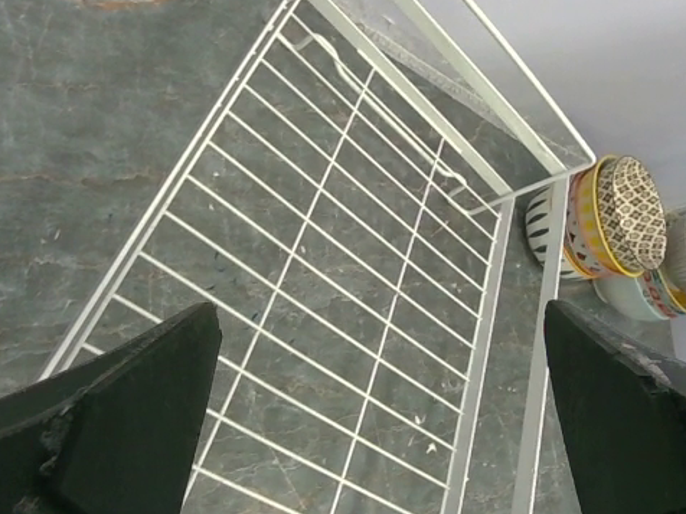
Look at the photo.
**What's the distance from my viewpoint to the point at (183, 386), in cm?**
Somewhere near 12.8 centimetres.

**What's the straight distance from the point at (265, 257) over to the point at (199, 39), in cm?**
Estimated: 16.1 centimetres.

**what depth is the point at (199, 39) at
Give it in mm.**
It's about 399 millimetres away.

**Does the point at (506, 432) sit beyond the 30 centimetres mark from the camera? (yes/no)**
Yes.

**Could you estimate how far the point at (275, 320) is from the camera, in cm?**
Looks like 38.0 centimetres.

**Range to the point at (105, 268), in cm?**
About 32.1 centimetres from the camera.

